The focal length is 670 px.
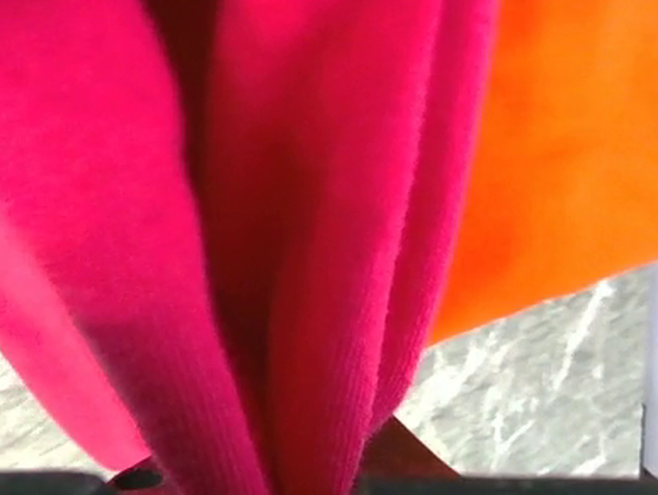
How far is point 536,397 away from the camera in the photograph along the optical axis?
1.261ft

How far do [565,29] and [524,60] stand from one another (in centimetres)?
2.0

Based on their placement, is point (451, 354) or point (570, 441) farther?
point (570, 441)

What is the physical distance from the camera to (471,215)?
0.886 ft

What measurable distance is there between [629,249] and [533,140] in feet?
0.27

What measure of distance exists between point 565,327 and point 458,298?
0.385ft

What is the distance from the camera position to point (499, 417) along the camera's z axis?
0.38m

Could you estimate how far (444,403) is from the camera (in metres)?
0.36

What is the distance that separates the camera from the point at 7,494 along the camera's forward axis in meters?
0.03

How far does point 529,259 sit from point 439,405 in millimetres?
112

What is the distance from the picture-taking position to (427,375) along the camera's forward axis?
1.143 feet

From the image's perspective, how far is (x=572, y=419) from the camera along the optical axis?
40.3 centimetres

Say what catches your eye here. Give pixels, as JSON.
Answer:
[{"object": "pink shirt", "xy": [293, 210]}]

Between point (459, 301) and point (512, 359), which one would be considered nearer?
point (459, 301)

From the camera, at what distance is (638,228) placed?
0.991ft

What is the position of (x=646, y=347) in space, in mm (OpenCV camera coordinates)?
(199, 63, 410)

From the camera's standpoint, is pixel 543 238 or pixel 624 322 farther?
pixel 624 322

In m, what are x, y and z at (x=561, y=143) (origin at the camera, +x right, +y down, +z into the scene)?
(0.095, -0.042, 0.272)
